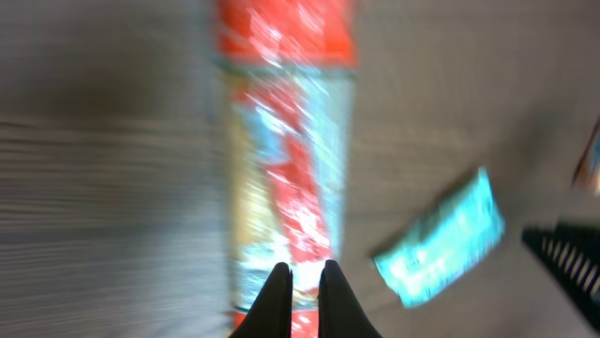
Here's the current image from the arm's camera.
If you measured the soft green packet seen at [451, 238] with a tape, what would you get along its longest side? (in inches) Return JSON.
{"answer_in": 5.1}
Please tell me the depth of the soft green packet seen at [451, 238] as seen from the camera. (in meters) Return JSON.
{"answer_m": 0.291}
